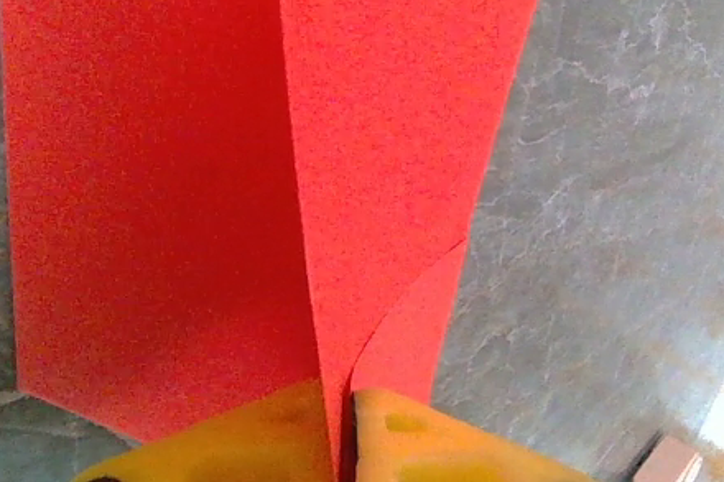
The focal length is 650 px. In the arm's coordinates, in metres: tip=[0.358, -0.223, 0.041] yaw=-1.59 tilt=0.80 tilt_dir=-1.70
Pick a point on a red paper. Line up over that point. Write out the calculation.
Red paper: pixel (270, 0)
Where the gripper would land: (298, 380)
Gap right in the picture ≈ 0.006 m (measured in the arm's xy plane; from this camera angle, the point appears left of the landing spot)
Gap up in the picture ≈ 0.056 m
Picture right, in the arm's axes = (cos(yaw), sin(yaw)) = (cos(-1.59), sin(-1.59)) = (-0.019, -1.000)
Picture up, in the arm's axes = (-sin(yaw), cos(yaw)) = (1.000, -0.019)
Move = gap right × picture right + gap up × picture up = 0.006 × (-0.019, -1.000) + 0.056 × (1.000, -0.019) = (0.056, -0.007) m
Target = tip + move = (0.358, -0.223) + (0.056, -0.007) = (0.414, -0.230) m
Length of the move = √(0.056² + (-0.007)²) = 0.056 m
Lined up already (within 0.02 m)? 0.056 ≥ 0.02, so no
